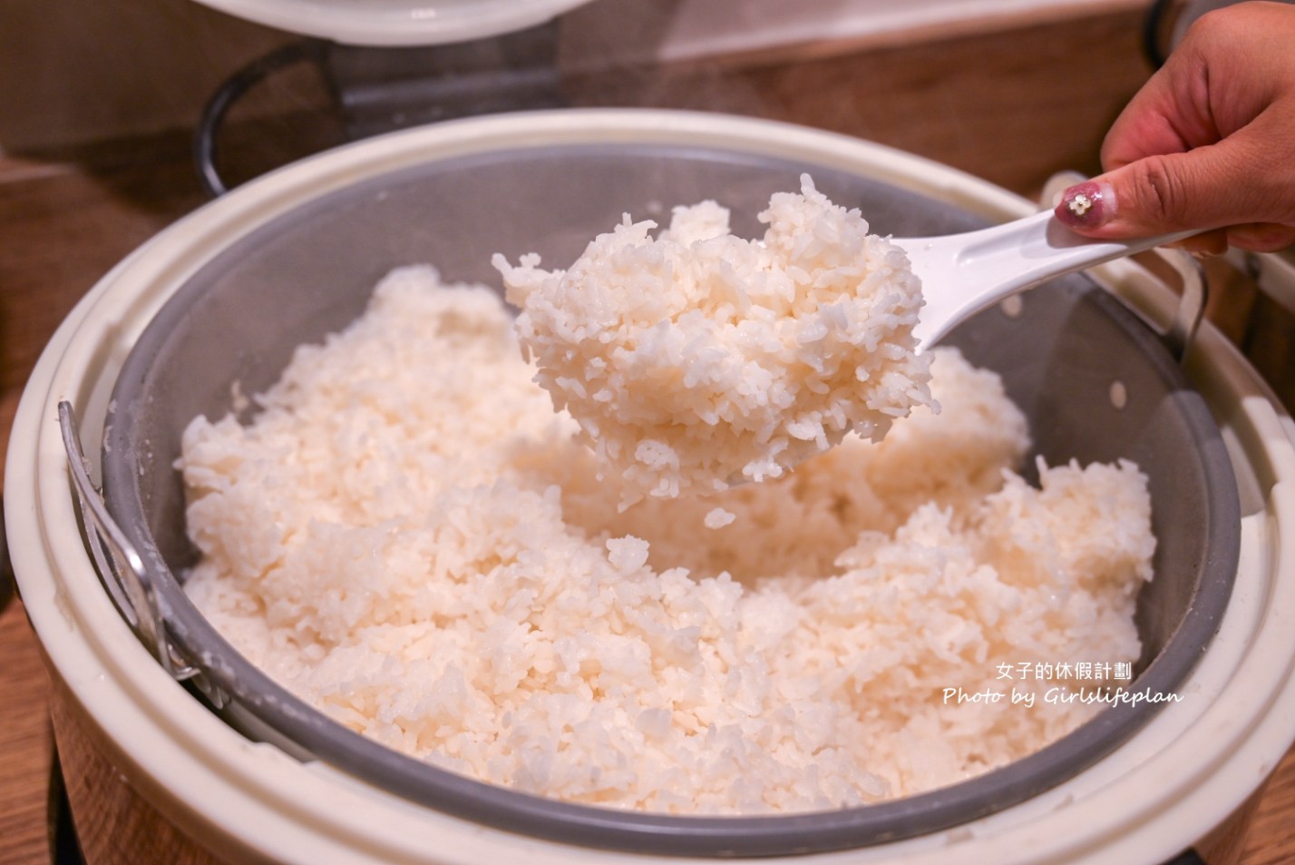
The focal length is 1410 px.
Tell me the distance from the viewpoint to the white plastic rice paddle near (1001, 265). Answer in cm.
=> The camera is separated from the white plastic rice paddle near (1001, 265) by 44.8 centimeters.
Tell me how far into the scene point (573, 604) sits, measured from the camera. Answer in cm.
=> The range from the camera to point (573, 604) is 41.0 centimeters.
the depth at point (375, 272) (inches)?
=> Relative to the camera, point (375, 272) sits at a depth of 20.9 inches.
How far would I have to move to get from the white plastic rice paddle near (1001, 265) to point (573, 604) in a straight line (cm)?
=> The white plastic rice paddle near (1001, 265) and point (573, 604) sit about 17.3 centimeters from each other.
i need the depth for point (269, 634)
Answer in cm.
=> Point (269, 634) is at a depth of 43.8 centimeters.
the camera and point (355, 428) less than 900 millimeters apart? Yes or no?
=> yes
